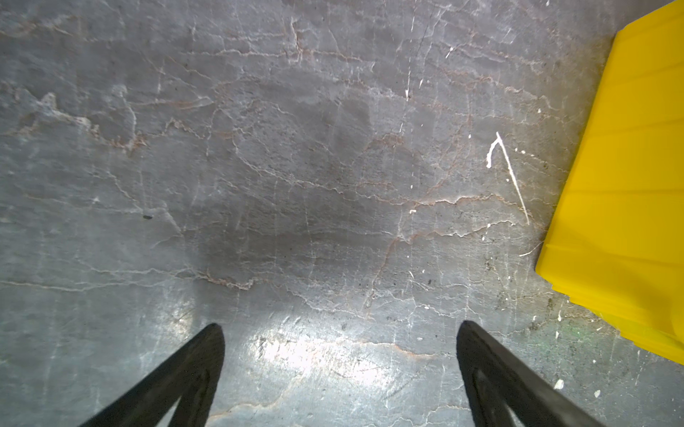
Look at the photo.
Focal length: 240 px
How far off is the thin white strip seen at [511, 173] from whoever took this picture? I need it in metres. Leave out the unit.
0.175
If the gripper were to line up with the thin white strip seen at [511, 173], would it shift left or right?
right
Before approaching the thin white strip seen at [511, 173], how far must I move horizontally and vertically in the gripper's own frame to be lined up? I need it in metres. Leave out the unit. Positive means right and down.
0.127, -0.030
